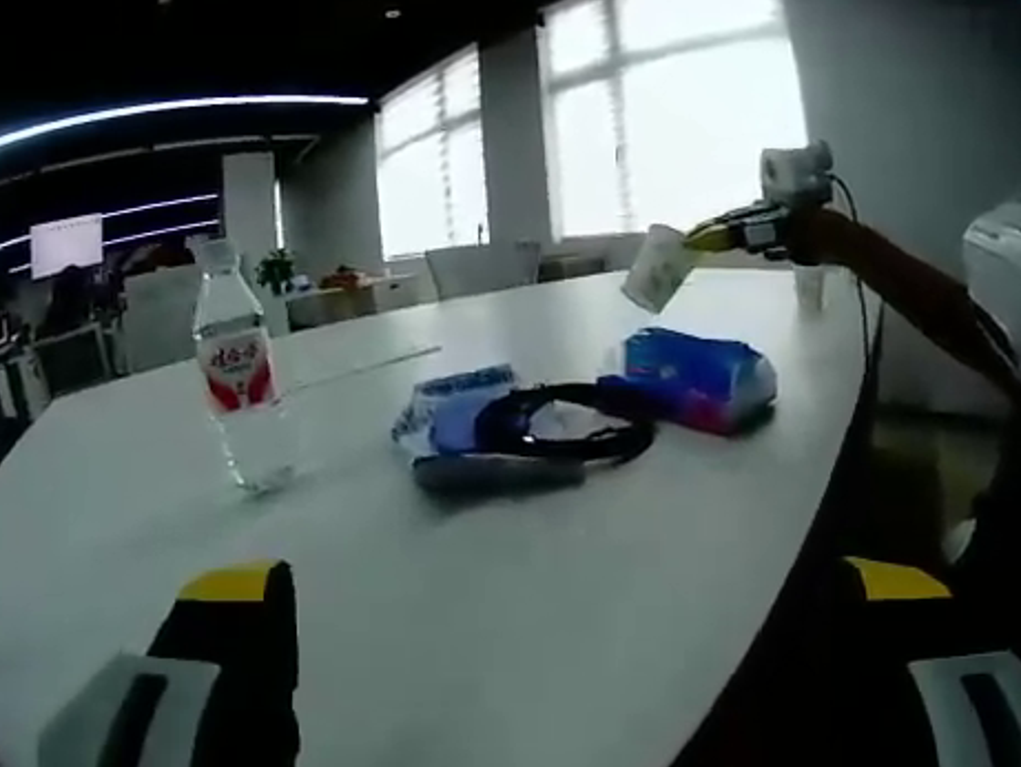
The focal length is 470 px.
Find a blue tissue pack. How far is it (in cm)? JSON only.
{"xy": [698, 377], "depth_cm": 35.8}
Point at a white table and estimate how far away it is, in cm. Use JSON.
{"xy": [430, 630], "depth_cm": 15.9}
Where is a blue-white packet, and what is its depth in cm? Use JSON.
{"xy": [446, 415], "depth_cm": 37.2}
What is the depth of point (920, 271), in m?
0.421
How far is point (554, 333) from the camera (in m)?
0.739
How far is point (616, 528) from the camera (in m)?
0.231
